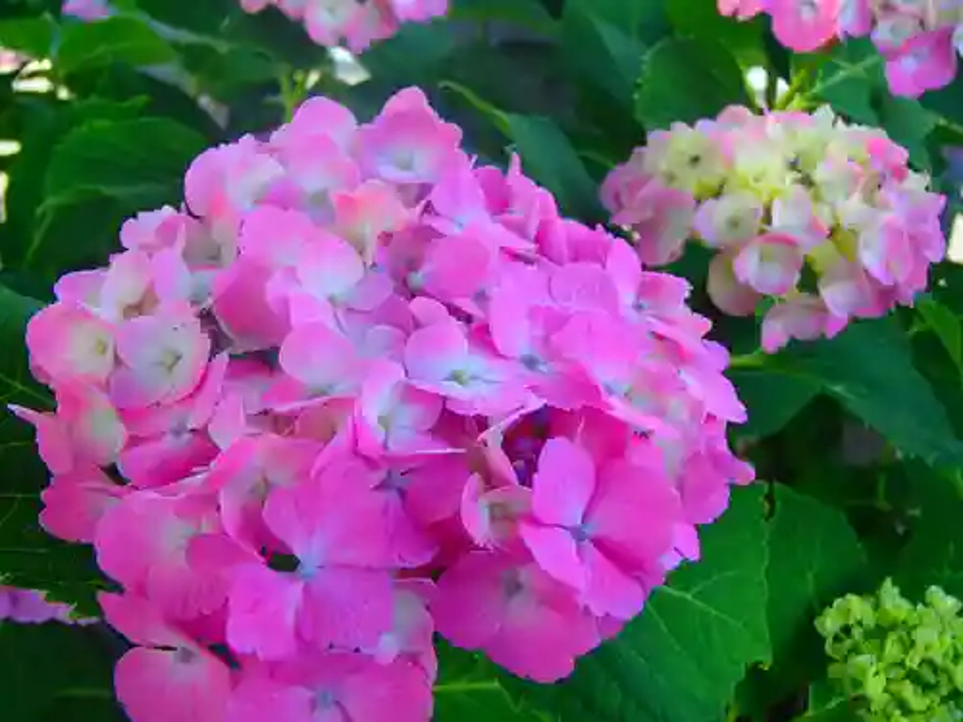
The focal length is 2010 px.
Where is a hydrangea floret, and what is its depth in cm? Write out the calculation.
Pixel: (786, 214)
Endpoints: (609, 176), (944, 253)
Apparent span = √((944 − 609)² + (253 − 176)²) = 344 px
Actual span ≈ 11.4 cm
Distance from the camera = focal length × actual span / apparent span = 2010 × 11.4 / 344 = 66.6 cm
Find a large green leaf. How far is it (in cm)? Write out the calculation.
Pixel: (875, 386)
Endpoints: (796, 343), (960, 445)
Apparent span = √((960 − 796)² + (445 − 343)²) = 193 px
Actual span ≈ 6.9 cm
Distance from the camera = focal length × actual span / apparent span = 2010 × 6.9 / 193 = 71.9 cm
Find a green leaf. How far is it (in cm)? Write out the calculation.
Pixel: (806, 580)
Endpoints: (788, 692), (817, 501)
Apparent span = √((817 − 788)² + (692 − 501)²) = 193 px
Actual span ≈ 6.7 cm
Distance from the camera = focal length × actual span / apparent span = 2010 × 6.7 / 193 = 69.8 cm
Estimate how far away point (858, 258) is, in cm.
65.4
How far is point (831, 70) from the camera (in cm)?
75.9
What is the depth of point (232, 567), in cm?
47.0
